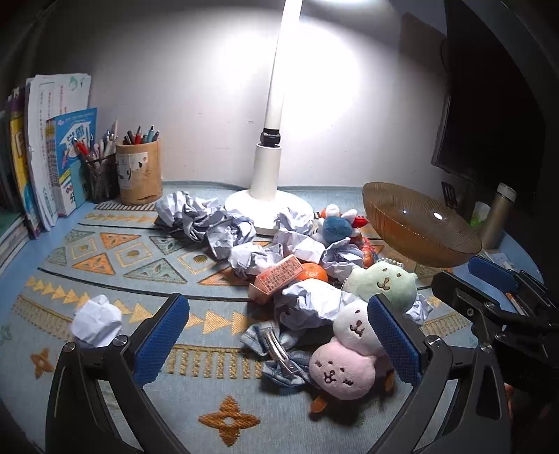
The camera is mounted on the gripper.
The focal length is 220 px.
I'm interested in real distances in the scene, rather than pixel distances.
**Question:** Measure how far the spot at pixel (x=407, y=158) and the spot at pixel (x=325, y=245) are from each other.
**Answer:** around 401 millimetres

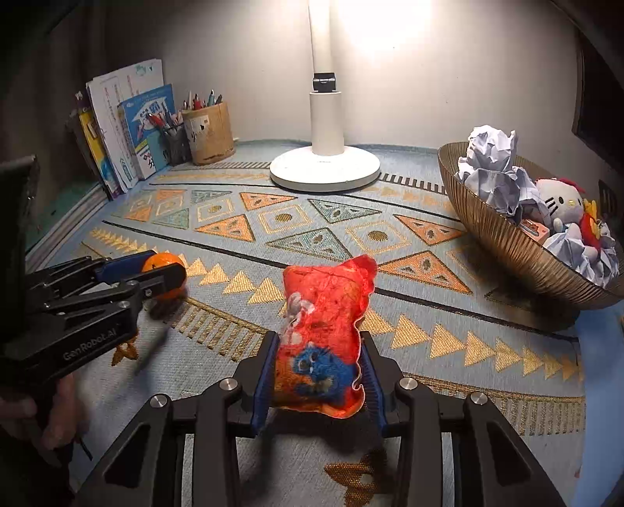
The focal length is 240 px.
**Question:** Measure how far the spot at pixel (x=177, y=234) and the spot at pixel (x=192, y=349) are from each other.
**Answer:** around 162 millimetres

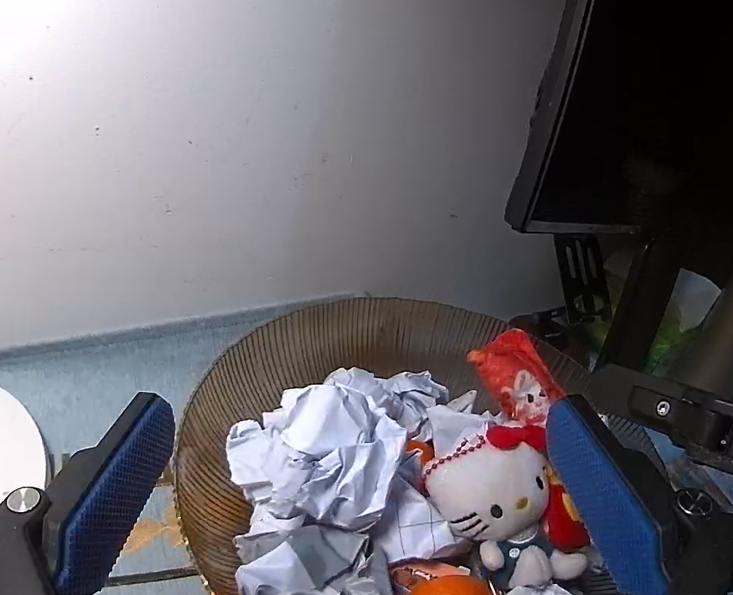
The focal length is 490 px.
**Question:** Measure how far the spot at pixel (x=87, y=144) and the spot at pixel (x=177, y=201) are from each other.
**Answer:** around 68 millimetres

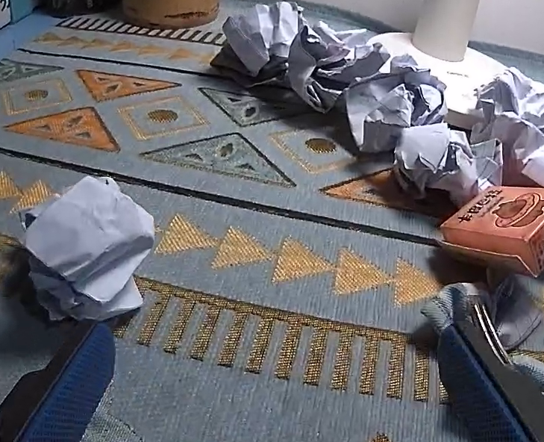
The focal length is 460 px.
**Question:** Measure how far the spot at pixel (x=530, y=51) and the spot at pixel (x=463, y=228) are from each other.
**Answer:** around 341 millimetres

